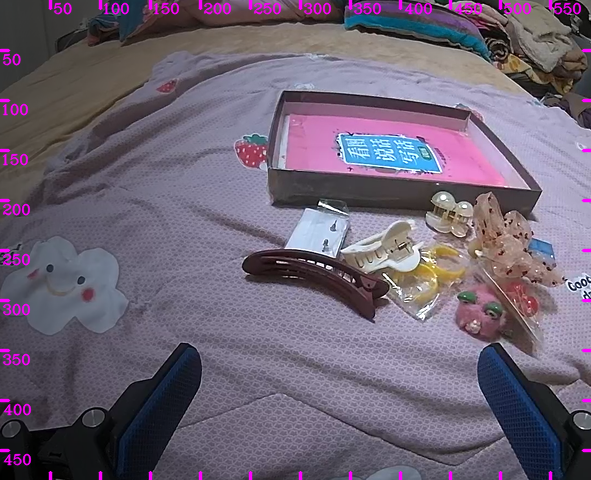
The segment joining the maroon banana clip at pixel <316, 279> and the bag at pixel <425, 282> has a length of 8.8cm.
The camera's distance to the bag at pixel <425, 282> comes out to 25.3cm.
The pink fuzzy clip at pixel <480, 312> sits 21.4cm from the camera.
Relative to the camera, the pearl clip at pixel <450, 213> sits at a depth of 29.4cm.
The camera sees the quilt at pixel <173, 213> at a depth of 30.0cm.
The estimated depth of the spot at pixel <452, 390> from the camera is 19.3cm.
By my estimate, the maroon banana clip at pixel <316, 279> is 25.4cm from the camera.
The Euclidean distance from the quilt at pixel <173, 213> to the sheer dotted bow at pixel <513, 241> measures 29.5cm.
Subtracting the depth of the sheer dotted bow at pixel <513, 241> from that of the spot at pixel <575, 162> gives 22.3cm.
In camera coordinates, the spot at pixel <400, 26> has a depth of 106.8cm.
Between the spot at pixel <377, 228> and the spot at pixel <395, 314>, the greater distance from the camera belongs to the spot at pixel <377, 228>.
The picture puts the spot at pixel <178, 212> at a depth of 30.1cm.
